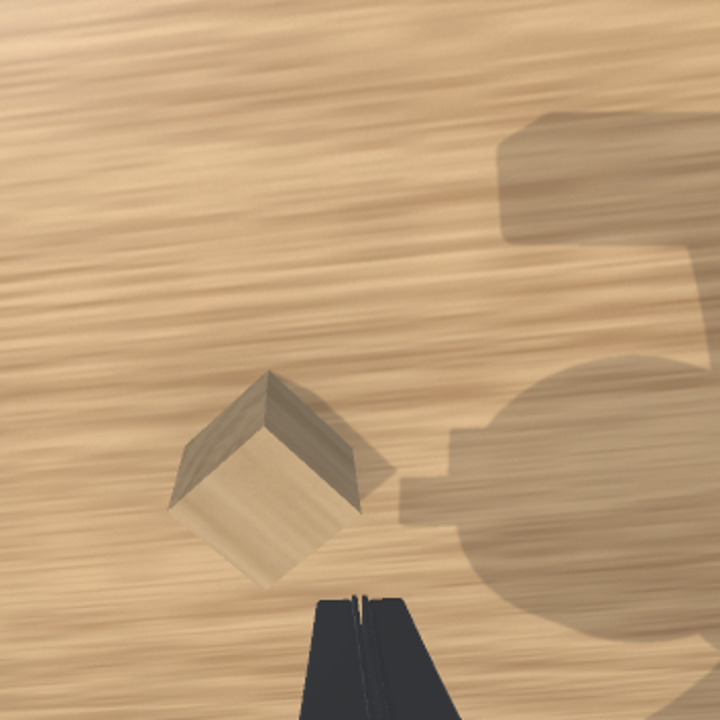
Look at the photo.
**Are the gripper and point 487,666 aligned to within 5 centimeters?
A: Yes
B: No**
B: No

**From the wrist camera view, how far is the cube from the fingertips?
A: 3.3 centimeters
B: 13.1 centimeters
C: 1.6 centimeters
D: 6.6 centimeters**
D: 6.6 centimeters

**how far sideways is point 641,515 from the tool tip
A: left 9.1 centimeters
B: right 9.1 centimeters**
B: right 9.1 centimeters

